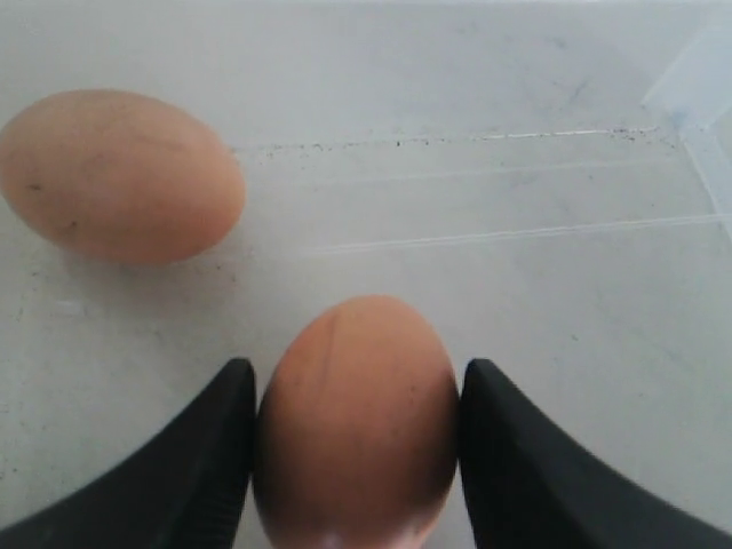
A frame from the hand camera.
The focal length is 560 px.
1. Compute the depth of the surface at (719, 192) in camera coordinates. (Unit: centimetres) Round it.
21 centimeters.
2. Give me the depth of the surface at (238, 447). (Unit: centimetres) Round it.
10 centimeters.
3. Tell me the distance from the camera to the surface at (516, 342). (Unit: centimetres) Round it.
17 centimeters.
